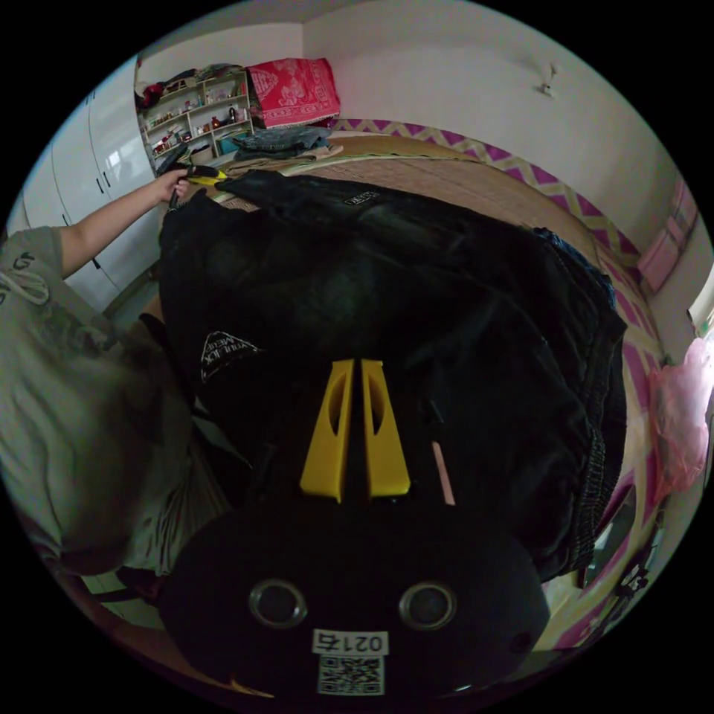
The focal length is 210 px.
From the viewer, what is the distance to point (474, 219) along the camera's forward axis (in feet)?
1.419

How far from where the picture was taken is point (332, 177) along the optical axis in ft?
1.942

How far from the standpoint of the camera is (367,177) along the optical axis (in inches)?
23.66

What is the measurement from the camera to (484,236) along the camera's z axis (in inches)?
15.72

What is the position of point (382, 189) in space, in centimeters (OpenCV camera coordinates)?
(6.7, -54.2, 52.0)

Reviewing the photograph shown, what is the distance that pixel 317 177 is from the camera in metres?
0.586

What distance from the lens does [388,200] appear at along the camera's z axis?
1.535ft

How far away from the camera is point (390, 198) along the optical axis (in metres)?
0.478

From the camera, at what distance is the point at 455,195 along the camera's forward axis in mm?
581

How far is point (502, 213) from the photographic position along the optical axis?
0.554 m
